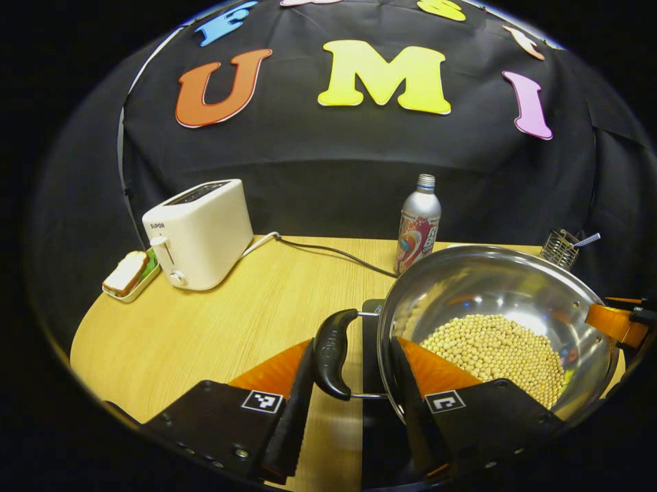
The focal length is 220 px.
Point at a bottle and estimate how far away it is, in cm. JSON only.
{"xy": [421, 210], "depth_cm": 29.8}
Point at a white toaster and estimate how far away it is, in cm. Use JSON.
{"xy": [199, 229], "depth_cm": 26.0}
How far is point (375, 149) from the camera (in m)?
0.501
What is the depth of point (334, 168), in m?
0.518
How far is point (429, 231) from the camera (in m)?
0.315
